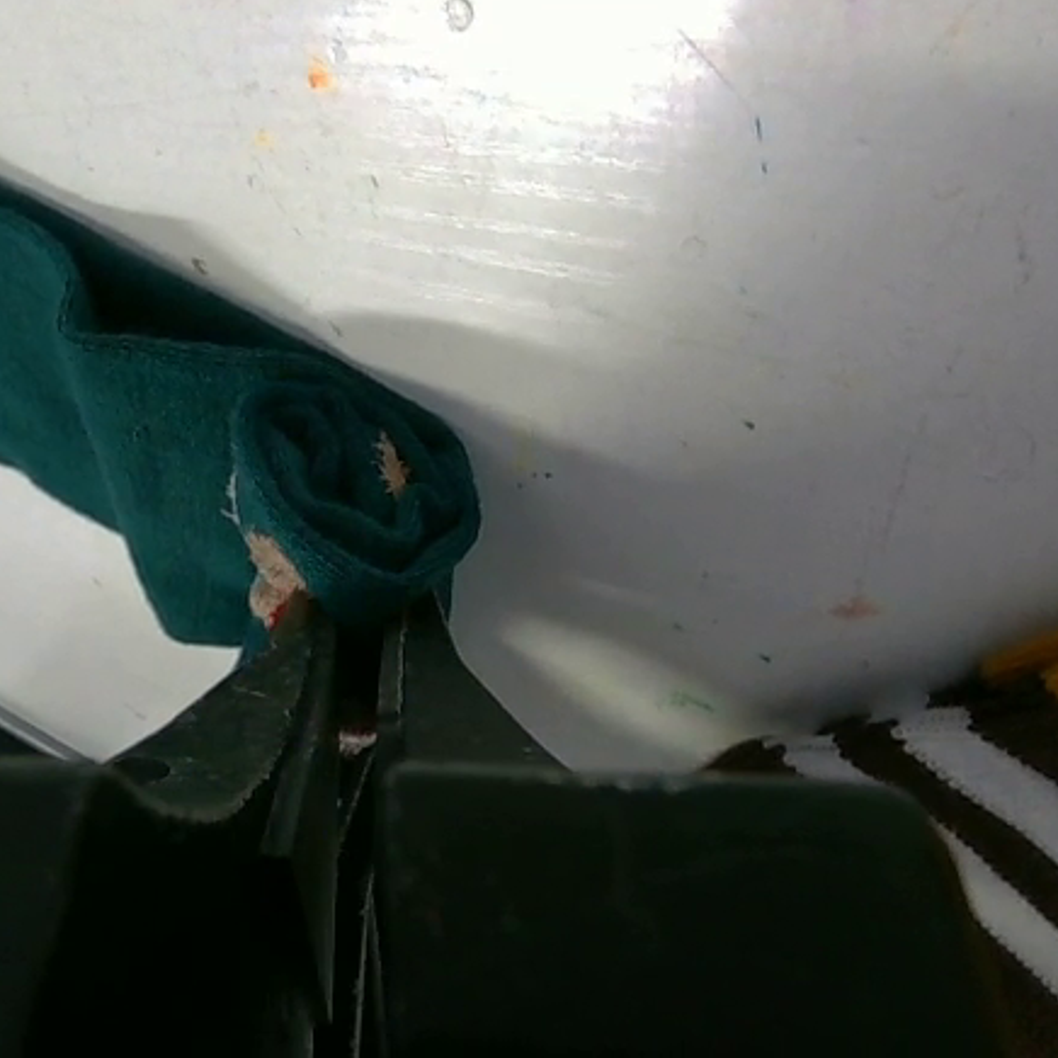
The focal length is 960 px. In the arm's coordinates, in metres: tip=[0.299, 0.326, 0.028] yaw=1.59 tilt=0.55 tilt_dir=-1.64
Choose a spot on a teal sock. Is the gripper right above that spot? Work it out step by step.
Teal sock: at (258, 474)
Going straight down, the gripper lands at: (423, 522)
Offset right in the picture: about -0.013 m
Offset up in the picture: about 0.025 m
Picture right, in the arm's axes = (cos(yaw), sin(yaw)) = (cos(1.59), sin(1.59)) = (-0.019, 1.000)
Picture up, in the arm's axes = (-sin(yaw), cos(yaw)) = (-1.000, -0.019)
Move = offset right * picture right + offset up * picture up = -0.013 * (-0.019, 1.000) + 0.025 * (-1.000, -0.019) = (-0.025, -0.013) m
Target = tip + move = (0.299, 0.326) + (-0.025, -0.013) = (0.274, 0.313) m
Length of the move = sqrt((-0.025)^2 + (-0.013)^2) = 0.028 m
Lined up (within 0.02 m)? 0.028 >= 0.02, so no
